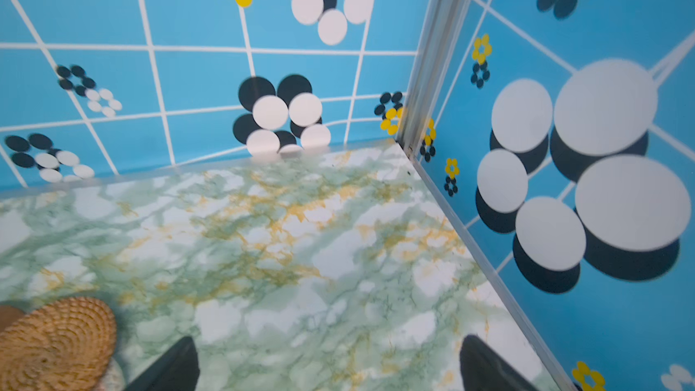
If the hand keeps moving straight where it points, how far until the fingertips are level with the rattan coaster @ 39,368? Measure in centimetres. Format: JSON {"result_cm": 8.6}
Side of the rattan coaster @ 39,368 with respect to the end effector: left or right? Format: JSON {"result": "left"}
